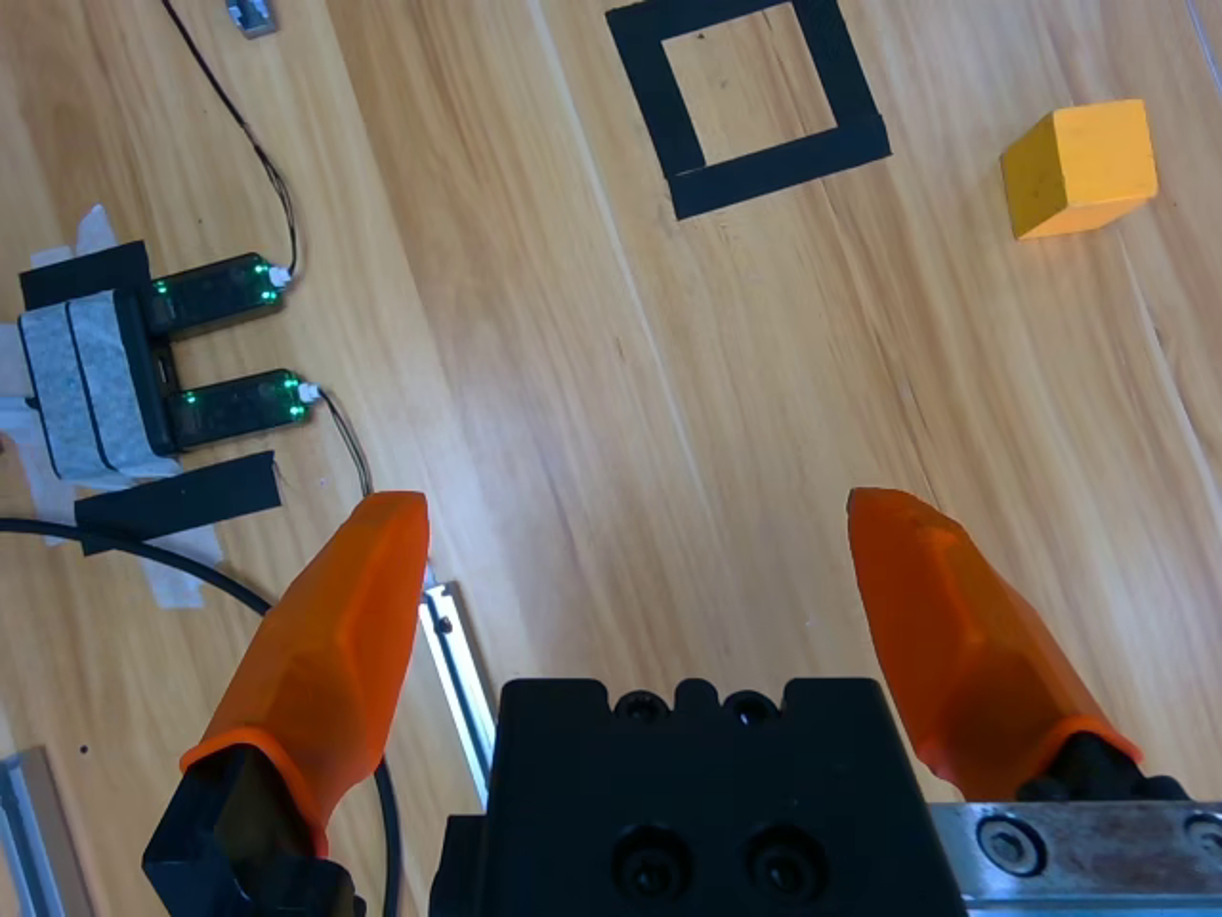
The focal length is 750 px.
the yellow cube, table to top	1.6 in.
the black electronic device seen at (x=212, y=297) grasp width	1.0 in.
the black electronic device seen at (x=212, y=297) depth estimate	12.4 in.
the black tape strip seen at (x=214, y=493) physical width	0.9 in.
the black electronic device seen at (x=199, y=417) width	0.9 in.
